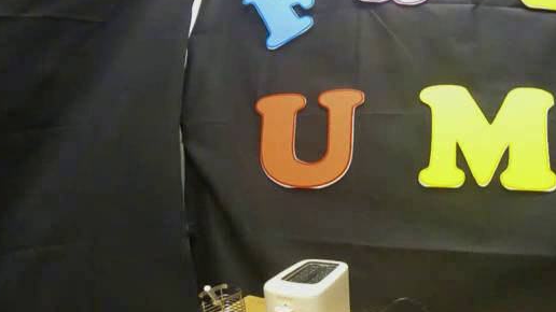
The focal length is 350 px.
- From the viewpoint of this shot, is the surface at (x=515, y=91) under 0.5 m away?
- no
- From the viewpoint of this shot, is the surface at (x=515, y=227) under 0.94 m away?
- yes
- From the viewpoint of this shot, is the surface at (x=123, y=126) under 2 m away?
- yes
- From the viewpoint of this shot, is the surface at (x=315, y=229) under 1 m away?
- yes
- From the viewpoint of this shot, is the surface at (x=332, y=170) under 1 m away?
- yes
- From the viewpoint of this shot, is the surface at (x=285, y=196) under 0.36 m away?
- no
